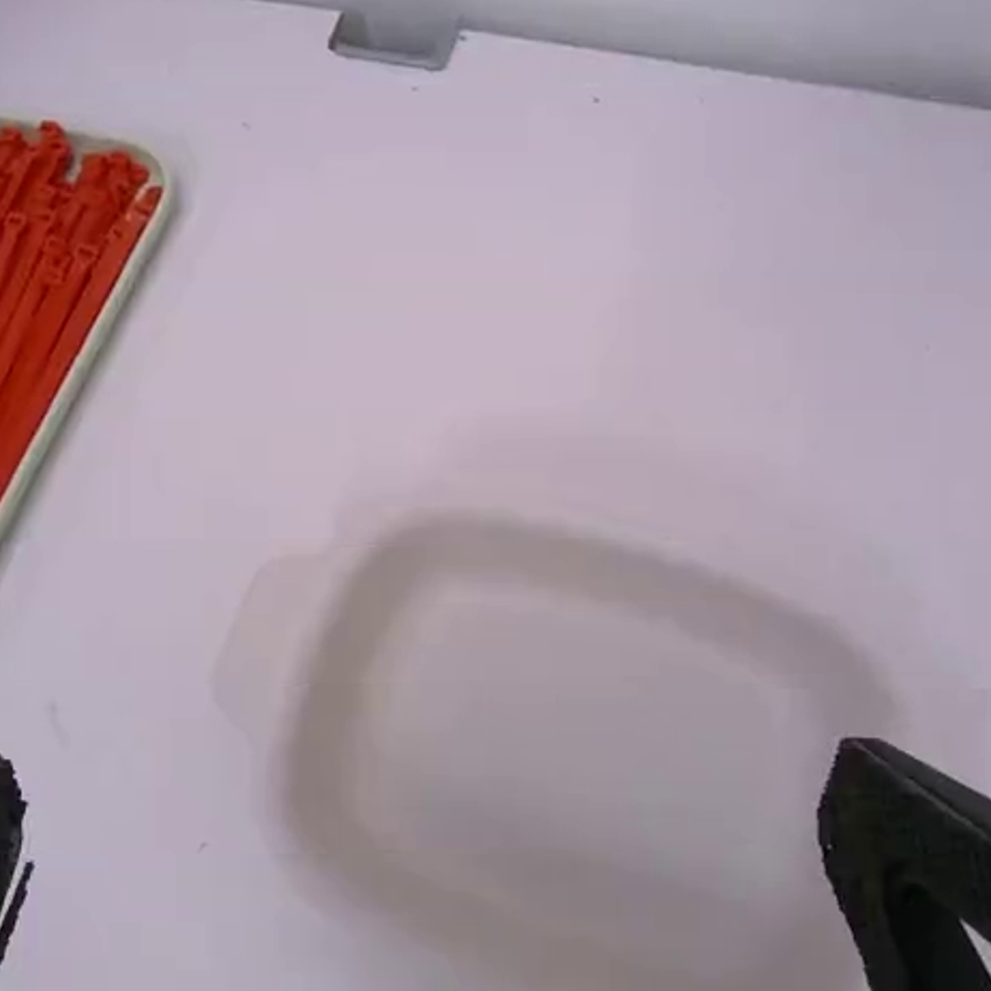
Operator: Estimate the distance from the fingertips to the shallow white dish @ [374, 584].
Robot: 8.9 in.
